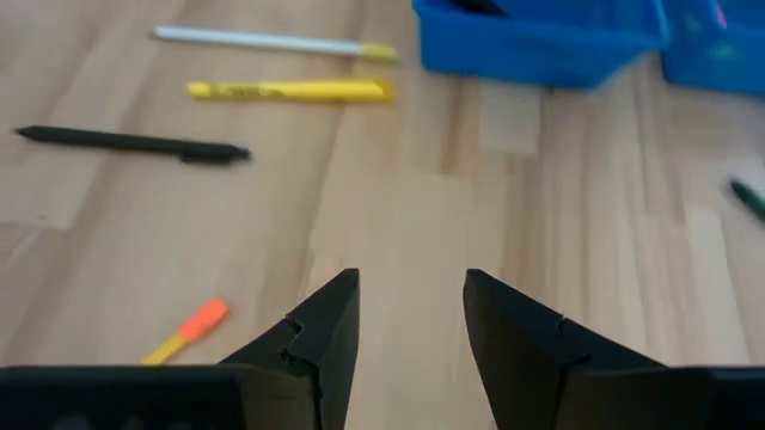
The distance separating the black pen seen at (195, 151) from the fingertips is 7.5 inches.
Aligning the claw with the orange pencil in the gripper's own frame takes 3.9 inches to the left and 2.5 inches down.
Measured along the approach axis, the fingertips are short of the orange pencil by 3.1 inches.
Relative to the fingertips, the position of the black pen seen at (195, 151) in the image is higher.
